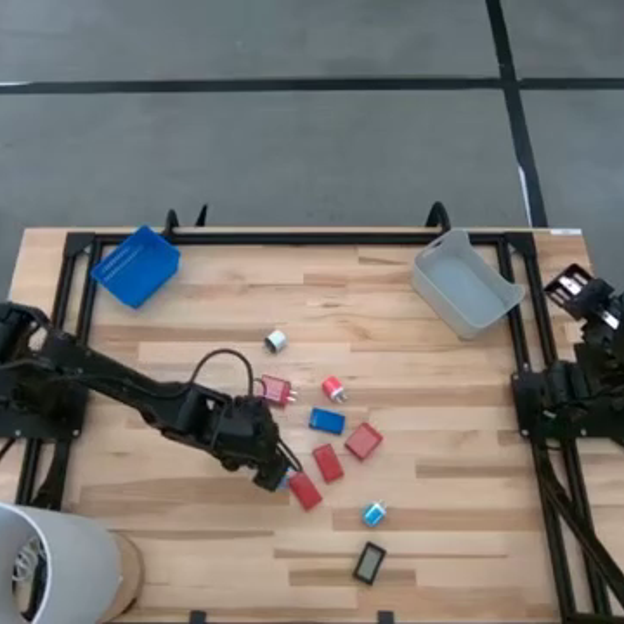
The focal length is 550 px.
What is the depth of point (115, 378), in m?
0.70
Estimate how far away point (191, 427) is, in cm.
74.0
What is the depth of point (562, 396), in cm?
89.4
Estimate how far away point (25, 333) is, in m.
0.70
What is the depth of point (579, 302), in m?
0.69
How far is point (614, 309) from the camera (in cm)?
69.1
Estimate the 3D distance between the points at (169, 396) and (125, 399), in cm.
5.7
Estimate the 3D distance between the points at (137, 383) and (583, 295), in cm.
57.8
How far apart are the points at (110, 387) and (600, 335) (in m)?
0.62
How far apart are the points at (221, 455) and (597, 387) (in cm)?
60.6
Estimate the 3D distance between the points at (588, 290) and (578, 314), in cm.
3.9
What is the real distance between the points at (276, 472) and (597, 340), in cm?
47.6
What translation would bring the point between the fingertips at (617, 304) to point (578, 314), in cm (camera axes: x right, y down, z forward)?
-1.1, 1.2, 6.4
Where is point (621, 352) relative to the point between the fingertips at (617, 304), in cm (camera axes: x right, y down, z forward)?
2.2, 5.7, 3.0
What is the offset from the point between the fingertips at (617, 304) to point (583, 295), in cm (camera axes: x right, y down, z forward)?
0.2, -1.2, 7.8
